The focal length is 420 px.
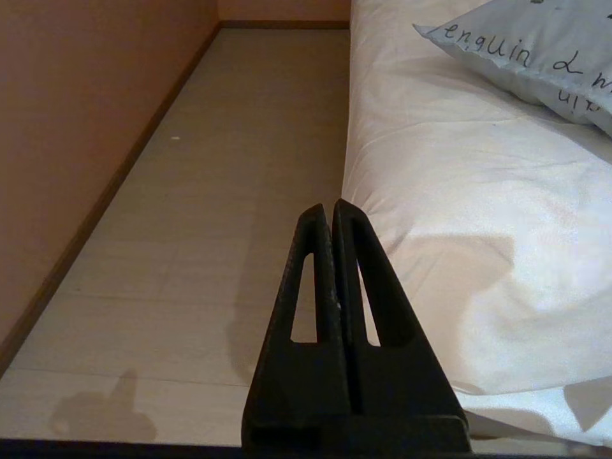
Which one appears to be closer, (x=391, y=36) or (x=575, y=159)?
(x=575, y=159)

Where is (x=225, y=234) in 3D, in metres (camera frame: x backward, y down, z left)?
(-1.121, 0.014, 0.219)

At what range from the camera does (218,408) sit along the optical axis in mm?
805

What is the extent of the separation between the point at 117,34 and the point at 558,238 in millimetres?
1298

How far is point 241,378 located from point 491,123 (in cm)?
66.3

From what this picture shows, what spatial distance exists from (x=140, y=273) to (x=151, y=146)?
0.55m

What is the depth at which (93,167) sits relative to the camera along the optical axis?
1.15 meters

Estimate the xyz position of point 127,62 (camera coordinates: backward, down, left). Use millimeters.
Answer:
(-1288, -525, 560)

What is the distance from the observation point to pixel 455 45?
50.0 cm

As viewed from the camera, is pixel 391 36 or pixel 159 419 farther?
pixel 159 419

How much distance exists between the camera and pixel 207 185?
1259 millimetres

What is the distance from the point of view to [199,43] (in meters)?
1.89

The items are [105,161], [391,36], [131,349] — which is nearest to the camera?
[391,36]

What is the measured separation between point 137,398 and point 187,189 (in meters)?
0.64

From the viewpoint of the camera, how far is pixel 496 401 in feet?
1.59

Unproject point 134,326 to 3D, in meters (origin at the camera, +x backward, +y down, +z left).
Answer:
(-0.930, 0.223, 0.393)

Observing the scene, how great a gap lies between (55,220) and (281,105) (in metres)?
0.89

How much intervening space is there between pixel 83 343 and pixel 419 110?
84.9 cm

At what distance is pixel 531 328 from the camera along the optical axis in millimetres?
419

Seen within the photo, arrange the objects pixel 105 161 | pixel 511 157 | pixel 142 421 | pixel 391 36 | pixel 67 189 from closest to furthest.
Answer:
pixel 511 157, pixel 391 36, pixel 142 421, pixel 67 189, pixel 105 161

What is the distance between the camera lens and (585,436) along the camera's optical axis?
48.6cm

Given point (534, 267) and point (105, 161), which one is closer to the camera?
point (534, 267)

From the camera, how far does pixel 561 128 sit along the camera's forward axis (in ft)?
1.46
